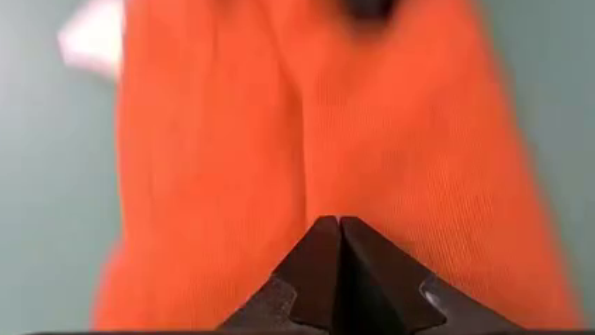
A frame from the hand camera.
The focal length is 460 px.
The range from the camera to the spot at (296, 285) is 7.1 cm.
The spot at (331, 269) is at a depth of 7.7 cm.
Measured from the camera, the spot at (286, 318) is 6.1 cm away.
The camera sees the spot at (259, 311) at a depth of 6.3 cm.
The camera is separated from the spot at (446, 296) by 6.7 cm.
